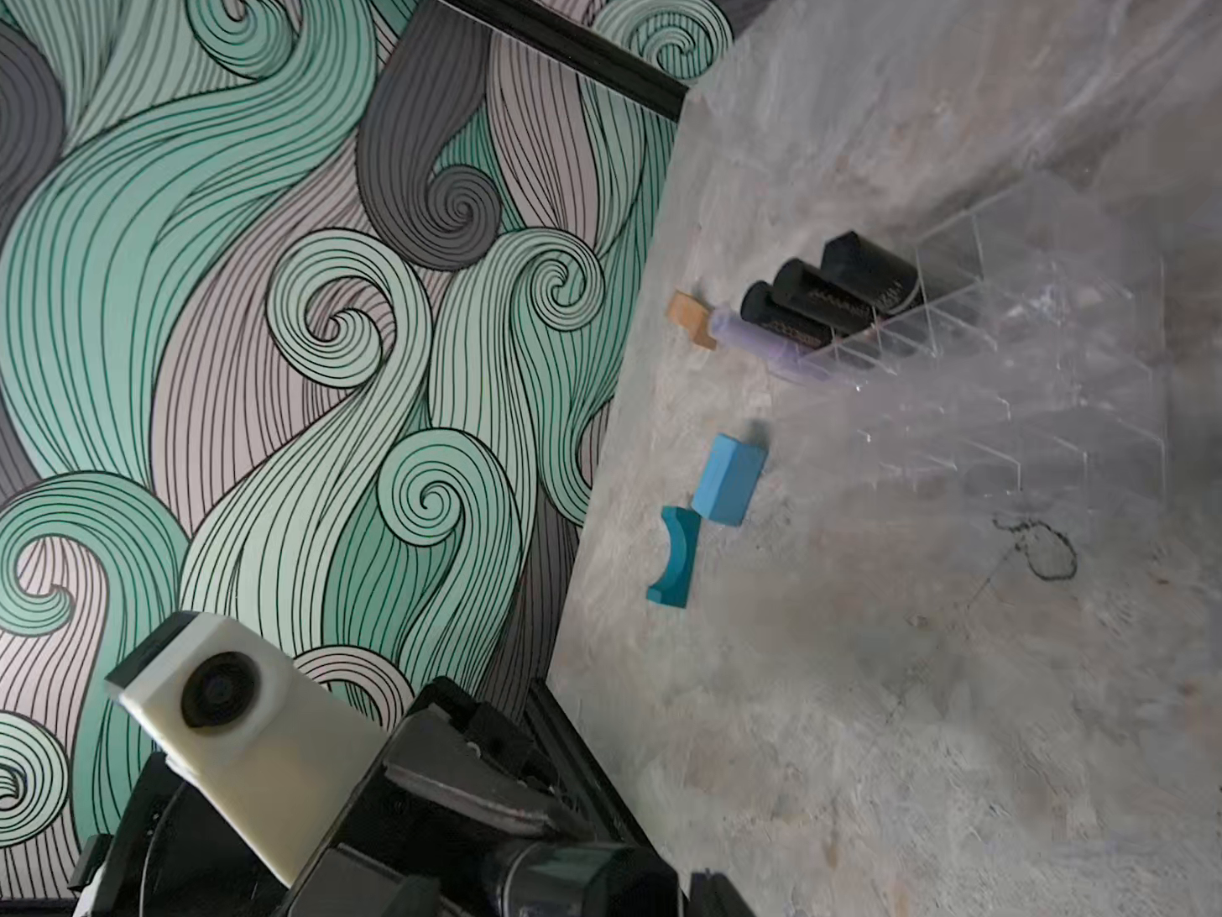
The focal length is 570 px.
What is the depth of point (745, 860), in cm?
33.9
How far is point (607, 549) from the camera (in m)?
0.599
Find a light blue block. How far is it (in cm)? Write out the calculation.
Position in the image: (733, 468)
Opposite edges: (713, 520), (742, 443)
Apparent span = √((742 - 713)² + (520 - 443)²) = 82 px
Actual span ≈ 5.3 cm
Depth = focal length · actual span / apparent span = 570 · 5.3 / 82 = 36.8 cm
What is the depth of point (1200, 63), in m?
0.205
